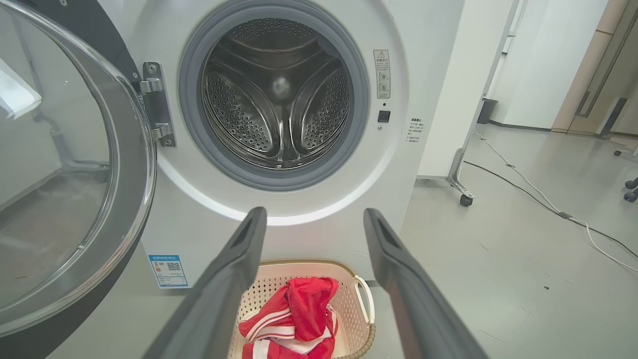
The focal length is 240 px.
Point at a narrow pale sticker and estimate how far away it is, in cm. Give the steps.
Location: (381, 73)
Edge pixels: (381, 50), (384, 98)
Span in the image = sqrt((384 - 381)^2 + (98 - 50)^2) = 48 px
Actual span: about 7.7 cm
Depth = focal length * actual span / span in the image = 240 * 7.7 / 48 = 38.5 cm
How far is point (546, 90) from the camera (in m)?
2.776
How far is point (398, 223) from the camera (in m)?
0.560
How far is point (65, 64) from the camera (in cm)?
20.4
